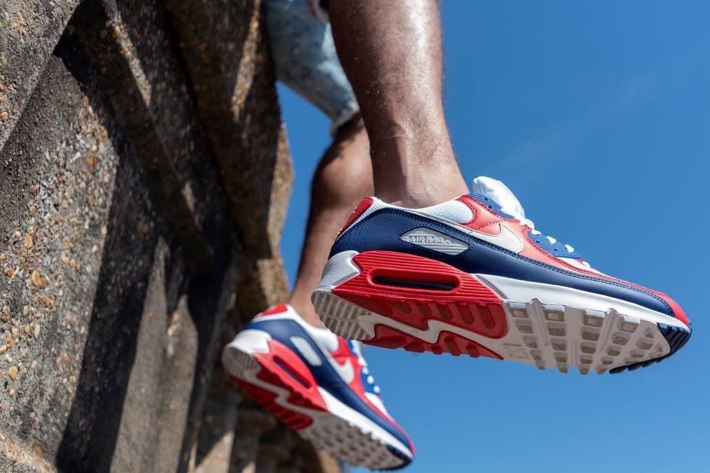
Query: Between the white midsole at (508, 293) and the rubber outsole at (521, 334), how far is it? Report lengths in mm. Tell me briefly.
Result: About 35 millimeters apart.
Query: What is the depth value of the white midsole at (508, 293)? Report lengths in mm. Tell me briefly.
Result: Looks like 839 millimeters.
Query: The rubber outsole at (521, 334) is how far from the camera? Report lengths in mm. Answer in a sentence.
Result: I'd estimate 845 millimeters.
